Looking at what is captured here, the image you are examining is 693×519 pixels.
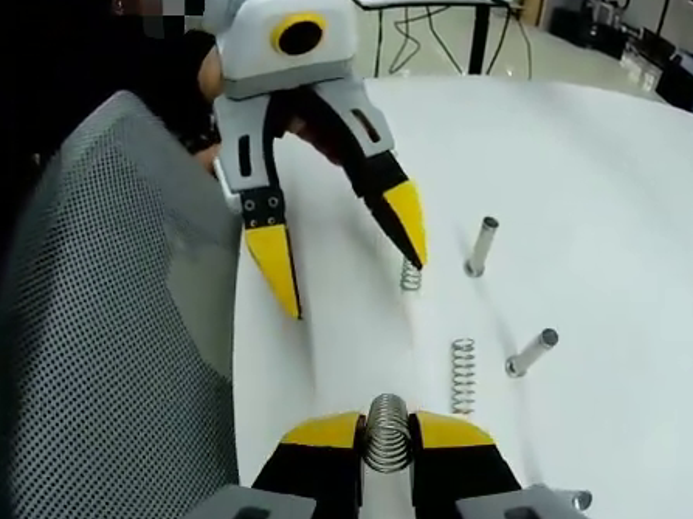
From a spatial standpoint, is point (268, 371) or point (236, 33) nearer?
point (236, 33)

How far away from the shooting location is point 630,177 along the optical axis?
314mm

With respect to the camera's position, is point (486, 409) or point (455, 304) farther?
point (455, 304)

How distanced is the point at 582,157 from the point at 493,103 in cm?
16.0

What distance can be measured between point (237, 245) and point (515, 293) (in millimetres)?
263

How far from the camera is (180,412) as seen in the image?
0.20 m

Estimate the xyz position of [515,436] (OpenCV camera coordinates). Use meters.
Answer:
(0.110, 0.117, 0.173)

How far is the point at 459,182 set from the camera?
1.047 ft

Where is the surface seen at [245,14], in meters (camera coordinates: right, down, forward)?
(-0.047, -0.109, 0.111)

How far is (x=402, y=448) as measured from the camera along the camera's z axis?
100 mm

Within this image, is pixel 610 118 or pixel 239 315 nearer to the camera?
pixel 239 315

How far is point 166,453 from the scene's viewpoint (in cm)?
16.7

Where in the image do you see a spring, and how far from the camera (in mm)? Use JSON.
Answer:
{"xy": [389, 414], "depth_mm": 115}

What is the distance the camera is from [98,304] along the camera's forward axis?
167 millimetres

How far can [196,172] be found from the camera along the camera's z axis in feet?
0.92

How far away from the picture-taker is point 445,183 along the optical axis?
0.32 metres

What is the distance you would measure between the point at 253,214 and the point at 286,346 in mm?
114

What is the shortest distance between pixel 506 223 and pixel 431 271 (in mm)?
94
